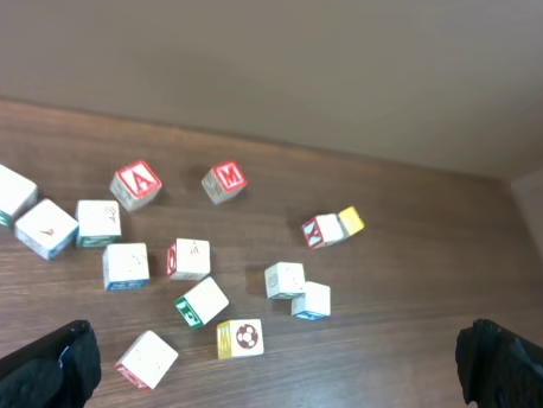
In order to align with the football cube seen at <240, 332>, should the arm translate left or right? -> Left, that's it.
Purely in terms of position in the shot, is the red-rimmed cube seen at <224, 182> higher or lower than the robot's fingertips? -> The red-rimmed cube seen at <224, 182> is higher in the shot.
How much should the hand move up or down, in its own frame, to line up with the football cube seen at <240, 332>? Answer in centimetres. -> Move 17.3 centimetres down.
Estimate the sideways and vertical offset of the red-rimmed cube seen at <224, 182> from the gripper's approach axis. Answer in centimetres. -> Shift 6.0 centimetres left and 7.9 centimetres down.
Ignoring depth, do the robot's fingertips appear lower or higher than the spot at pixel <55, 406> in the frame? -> The robot's fingertips are higher in the frame.
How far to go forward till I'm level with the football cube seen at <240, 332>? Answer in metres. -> Roughly 0.179 metres.
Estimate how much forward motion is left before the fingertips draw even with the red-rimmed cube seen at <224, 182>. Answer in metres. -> 0.291 metres along the approach axis.
